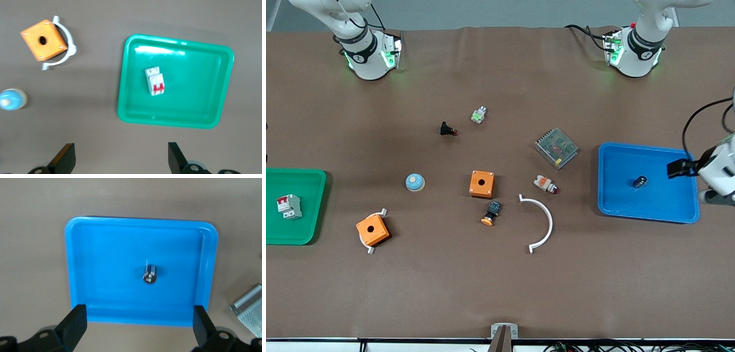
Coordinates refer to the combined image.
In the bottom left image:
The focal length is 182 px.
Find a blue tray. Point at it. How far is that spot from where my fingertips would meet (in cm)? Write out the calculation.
Where the fingertips would meet: at (139, 315), depth ≈ 16.4 cm
Blue tray: at (94, 268), depth ≈ 44.6 cm
Forward = object depth - fingertip depth = 44.6 - 16.4 = 28.2 cm
Right of the fingertips ≈ -13.0 cm
Down from the fingertips ≈ -0.9 cm
Total distance = sqrt(forward^2 + right^2 + down^2) = sqrt(28.2^2 + (-13.0)^2 + (-0.9)^2) = 31.1 cm
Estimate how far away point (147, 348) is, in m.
0.511
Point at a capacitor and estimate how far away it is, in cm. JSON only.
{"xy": [149, 274], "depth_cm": 39.5}
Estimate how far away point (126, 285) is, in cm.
45.7
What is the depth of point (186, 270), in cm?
44.5
